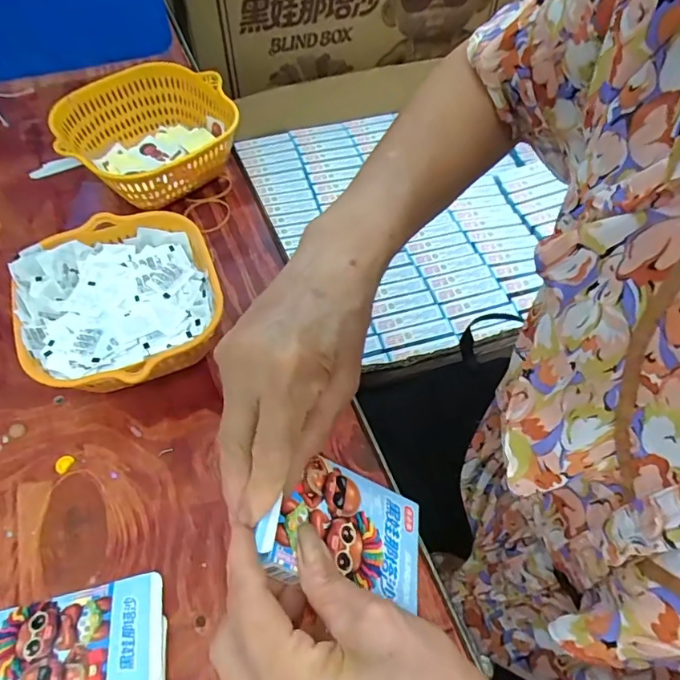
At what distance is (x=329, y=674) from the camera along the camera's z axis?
0.578 feet

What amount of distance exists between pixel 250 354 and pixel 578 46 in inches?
9.13

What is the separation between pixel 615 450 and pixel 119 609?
11.48 inches

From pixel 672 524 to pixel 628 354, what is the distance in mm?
69

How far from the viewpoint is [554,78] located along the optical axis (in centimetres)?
28.3

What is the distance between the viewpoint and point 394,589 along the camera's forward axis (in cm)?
25.9

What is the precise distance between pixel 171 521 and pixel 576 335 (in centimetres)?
27.4

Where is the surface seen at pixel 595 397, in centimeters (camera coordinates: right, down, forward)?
(11.1, 2.5, 21.6)

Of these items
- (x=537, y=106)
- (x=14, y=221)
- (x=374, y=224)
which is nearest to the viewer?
(x=374, y=224)

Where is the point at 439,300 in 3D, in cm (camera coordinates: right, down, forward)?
(12.9, -5.2, 64.6)

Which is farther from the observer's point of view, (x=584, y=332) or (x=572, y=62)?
(x=572, y=62)

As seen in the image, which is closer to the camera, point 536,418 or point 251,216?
point 536,418

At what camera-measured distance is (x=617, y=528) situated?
0.750 feet

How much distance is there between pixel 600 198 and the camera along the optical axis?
0.204 m

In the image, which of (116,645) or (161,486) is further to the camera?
(161,486)

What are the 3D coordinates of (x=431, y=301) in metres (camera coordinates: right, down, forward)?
(0.119, -0.050, 0.644)

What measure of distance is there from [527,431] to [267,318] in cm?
14.0

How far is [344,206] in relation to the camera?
290 millimetres

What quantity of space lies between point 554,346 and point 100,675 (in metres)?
0.300

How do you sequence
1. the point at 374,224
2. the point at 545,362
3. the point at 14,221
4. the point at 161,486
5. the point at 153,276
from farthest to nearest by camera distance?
the point at 14,221, the point at 153,276, the point at 161,486, the point at 374,224, the point at 545,362

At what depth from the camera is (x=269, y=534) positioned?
237 mm

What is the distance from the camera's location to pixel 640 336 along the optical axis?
7.62 inches

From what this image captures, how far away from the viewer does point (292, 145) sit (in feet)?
2.586
